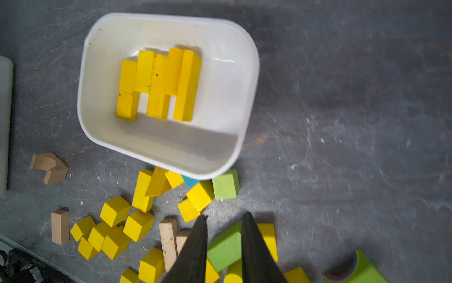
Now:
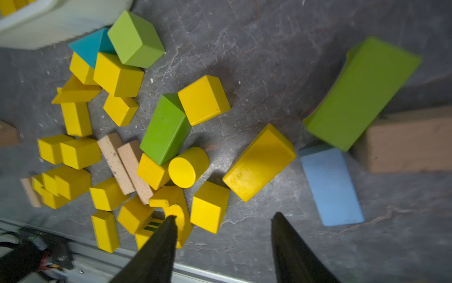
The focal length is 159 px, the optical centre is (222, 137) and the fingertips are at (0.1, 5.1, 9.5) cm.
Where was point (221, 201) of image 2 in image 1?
out of view
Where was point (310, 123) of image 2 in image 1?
out of view
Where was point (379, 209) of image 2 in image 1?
out of view
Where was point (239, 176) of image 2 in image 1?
out of view
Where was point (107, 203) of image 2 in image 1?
[153, 280]
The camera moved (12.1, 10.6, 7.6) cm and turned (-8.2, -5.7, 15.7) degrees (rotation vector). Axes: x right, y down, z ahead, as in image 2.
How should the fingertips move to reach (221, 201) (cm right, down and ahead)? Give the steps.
In image 1: out of view, so can't triangulate
Depth by eye ≈ 15.4 cm
Right of the camera ≈ -0.1 cm
Down from the camera ≈ 5.8 cm
From the fingertips = (right, down, depth) − fingertips = (-0.1, 5.8, 15.4) − (0.1, 5.1, 9.5) = (-0.2, 0.7, 5.9) cm
Between the fingers? no
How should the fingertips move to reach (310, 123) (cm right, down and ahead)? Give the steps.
In image 1: out of view, so can't triangulate
Depth by eye ≈ 10.8 cm
Right of the camera ≈ 6.0 cm
Down from the camera ≈ -0.8 cm
From the fingertips = (right, down, depth) − fingertips = (6.0, -0.8, 10.8) − (0.1, 5.1, 9.5) = (5.9, -5.9, 1.3) cm
Between the fingers? no
